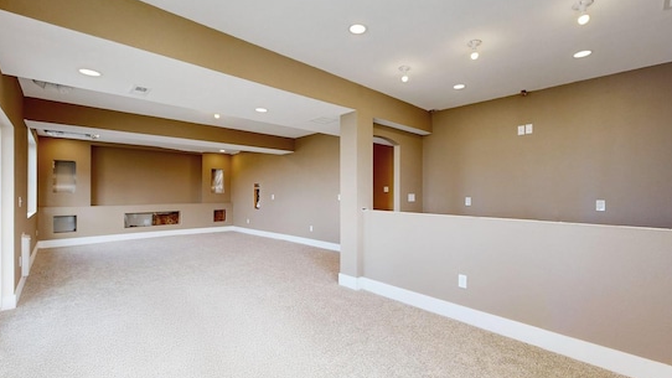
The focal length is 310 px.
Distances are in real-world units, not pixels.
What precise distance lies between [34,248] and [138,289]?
148 inches

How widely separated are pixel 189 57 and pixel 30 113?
3.86 metres

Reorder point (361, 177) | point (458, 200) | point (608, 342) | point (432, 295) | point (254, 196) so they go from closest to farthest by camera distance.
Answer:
point (608, 342) < point (432, 295) < point (361, 177) < point (458, 200) < point (254, 196)

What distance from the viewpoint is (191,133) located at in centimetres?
656

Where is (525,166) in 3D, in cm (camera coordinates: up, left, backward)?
(31, -262, -420)

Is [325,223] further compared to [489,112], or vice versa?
[325,223]

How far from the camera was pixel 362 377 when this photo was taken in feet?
7.18

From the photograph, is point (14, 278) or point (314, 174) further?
point (314, 174)

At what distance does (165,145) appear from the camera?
8455mm

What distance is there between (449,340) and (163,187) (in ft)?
30.8

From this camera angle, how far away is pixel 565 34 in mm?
2666

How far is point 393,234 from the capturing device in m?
3.87

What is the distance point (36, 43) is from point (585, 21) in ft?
13.7

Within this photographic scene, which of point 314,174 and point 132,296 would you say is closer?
point 132,296

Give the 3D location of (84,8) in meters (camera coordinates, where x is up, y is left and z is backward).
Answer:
(1.25, 1.72, -2.29)

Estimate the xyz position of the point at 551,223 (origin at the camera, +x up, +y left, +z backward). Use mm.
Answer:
(-299, -1854, -2594)

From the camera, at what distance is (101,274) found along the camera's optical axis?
5.01m

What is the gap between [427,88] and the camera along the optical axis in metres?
4.15

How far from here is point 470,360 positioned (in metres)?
2.39

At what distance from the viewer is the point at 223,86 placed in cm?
330

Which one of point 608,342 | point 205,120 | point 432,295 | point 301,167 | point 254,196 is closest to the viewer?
point 608,342

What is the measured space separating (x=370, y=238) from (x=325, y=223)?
3006 mm

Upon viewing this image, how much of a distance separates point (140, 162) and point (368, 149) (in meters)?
7.82
